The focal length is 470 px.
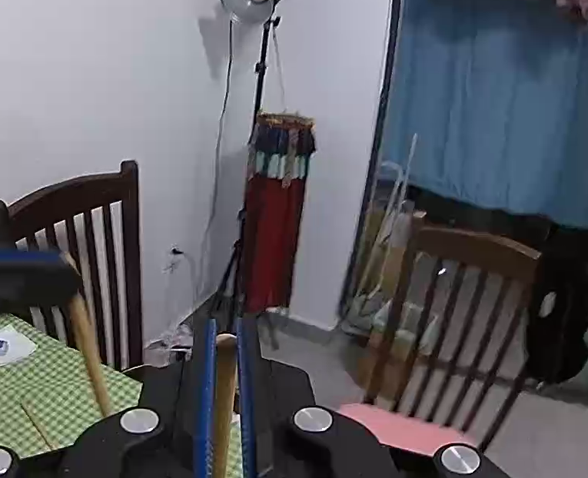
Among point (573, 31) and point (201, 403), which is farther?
point (573, 31)

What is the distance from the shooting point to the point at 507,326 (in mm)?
2421

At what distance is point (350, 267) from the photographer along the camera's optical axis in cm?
212.6

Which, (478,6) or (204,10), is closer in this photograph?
(204,10)

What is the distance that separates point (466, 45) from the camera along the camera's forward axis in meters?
2.639

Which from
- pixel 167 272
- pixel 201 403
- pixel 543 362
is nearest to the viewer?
pixel 201 403

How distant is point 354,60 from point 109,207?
111.2 cm

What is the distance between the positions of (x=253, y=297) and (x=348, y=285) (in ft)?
1.712

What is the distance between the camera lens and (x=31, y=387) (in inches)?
25.09

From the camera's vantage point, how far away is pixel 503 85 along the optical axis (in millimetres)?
2657

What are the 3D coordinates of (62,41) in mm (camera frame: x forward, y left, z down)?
(953, 538, -467)

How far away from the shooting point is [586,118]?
8.189 ft

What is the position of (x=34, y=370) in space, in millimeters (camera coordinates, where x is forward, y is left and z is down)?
(674, 419, 225)

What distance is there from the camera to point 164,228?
1.651 meters

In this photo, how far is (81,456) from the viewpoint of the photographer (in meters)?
0.061

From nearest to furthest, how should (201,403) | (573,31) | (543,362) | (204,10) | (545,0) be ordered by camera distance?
(201,403) → (543,362) → (204,10) → (545,0) → (573,31)

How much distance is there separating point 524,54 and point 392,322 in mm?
2268

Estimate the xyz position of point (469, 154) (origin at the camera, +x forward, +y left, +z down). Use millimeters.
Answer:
(2901, -1151, -524)

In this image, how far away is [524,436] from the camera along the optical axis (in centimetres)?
173.1

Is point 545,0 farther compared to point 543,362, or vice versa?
point 545,0

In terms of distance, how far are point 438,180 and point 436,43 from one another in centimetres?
88.3

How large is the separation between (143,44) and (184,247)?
83.4 cm

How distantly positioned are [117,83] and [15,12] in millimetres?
425
